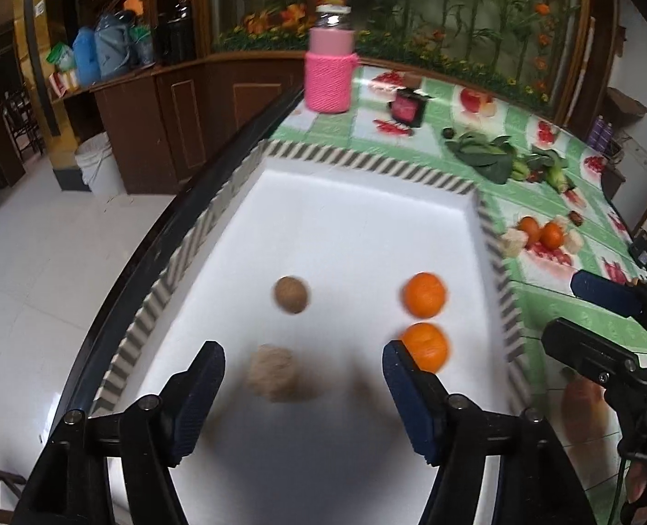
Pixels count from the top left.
- the surface at (402, 201) z-depth (inches): 10.6
- the surface at (119, 479) z-depth (inches): 3.6
- the surface at (291, 300) z-depth (inches): 6.7
- the surface at (512, 115) z-depth (inches): 18.1
- the surface at (112, 201) z-depth (inches): 54.0
- the surface at (462, 161) z-depth (inches): 14.1
- the surface at (234, 74) camera range (inches): 41.2
- d(the surface at (291, 300), the surface at (462, 161)) (inches): 13.2
